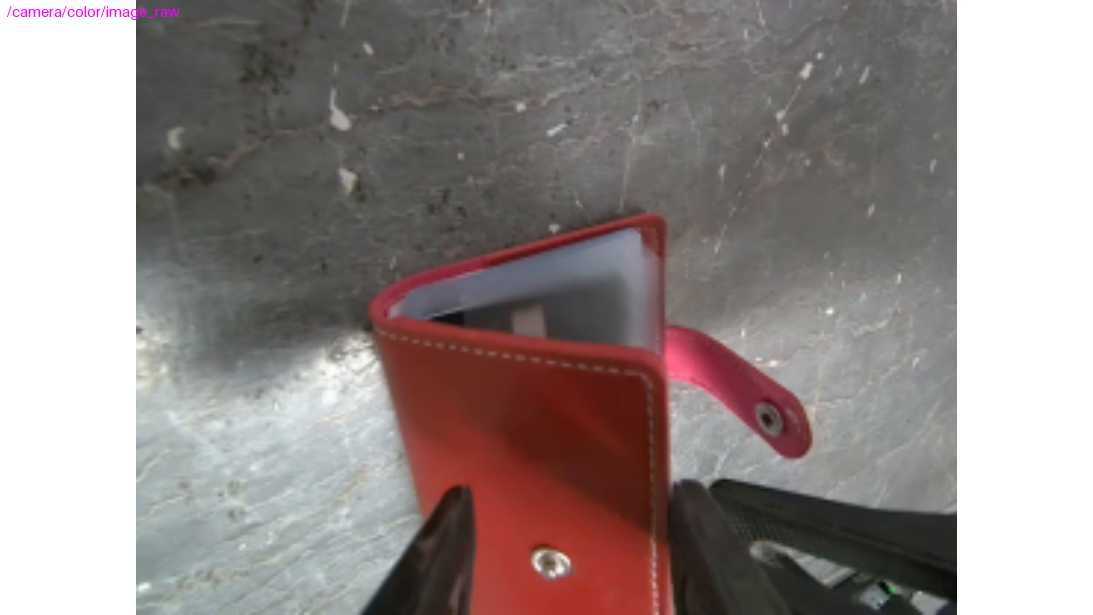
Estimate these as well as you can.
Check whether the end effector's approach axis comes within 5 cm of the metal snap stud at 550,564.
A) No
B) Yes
B
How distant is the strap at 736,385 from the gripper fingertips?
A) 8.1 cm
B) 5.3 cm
A
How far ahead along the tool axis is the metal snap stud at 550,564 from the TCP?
0.6 cm
